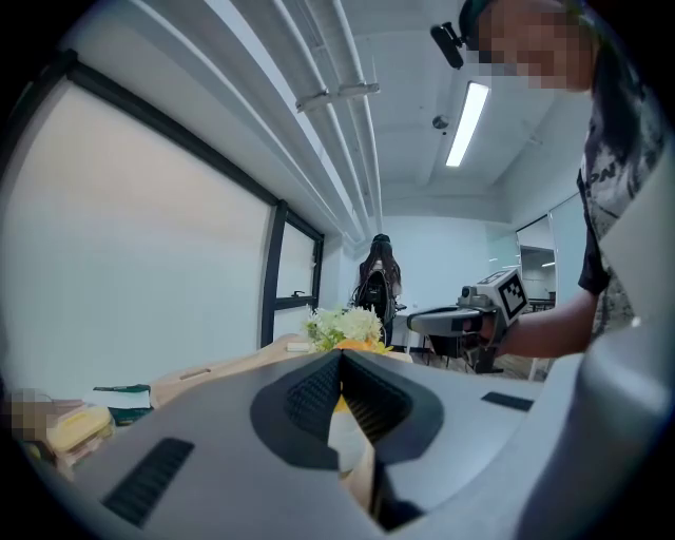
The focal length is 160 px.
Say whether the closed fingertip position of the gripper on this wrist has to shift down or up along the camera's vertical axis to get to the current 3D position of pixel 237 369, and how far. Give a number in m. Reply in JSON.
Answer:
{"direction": "down", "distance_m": 0.325}

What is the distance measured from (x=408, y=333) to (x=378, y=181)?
7.504 feet

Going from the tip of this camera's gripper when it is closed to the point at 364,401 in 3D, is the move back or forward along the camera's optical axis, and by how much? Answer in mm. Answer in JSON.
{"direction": "back", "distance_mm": 32}

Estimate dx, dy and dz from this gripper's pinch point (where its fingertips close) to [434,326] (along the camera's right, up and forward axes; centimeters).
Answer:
(11.7, -2.0, 7.3)

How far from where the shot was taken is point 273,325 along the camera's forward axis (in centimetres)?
120.7

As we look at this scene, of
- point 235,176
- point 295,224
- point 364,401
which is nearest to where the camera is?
point 364,401

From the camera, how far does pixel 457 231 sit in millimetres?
2457

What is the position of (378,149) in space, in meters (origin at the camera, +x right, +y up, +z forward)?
(0.642, 1.935, 2.143)

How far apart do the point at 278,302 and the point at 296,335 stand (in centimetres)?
43.5

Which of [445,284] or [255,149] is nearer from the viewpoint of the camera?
[255,149]

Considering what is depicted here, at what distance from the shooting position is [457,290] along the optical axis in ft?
7.655

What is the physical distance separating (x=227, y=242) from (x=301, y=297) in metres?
0.978

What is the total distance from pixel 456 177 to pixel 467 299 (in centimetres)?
350.6

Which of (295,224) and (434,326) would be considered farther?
(295,224)

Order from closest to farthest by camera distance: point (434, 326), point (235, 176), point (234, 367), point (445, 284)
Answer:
point (434, 326) < point (234, 367) < point (235, 176) < point (445, 284)

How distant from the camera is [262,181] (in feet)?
3.273

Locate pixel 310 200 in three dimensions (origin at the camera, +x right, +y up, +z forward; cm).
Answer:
(-22.8, 58.2, 126.1)

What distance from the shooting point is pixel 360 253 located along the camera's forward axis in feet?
9.521

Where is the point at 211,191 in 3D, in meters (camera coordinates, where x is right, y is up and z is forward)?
(-0.737, 0.461, 0.730)

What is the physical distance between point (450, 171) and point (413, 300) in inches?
96.78

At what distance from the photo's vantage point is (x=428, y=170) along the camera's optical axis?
2.223 metres

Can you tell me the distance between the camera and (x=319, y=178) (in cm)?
127.0

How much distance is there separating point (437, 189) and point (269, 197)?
3.083m

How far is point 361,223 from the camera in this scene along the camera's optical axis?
86.53 inches

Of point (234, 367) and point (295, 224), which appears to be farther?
point (295, 224)

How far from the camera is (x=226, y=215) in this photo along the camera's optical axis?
2.826ft

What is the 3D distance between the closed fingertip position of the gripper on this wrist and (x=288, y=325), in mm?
1597
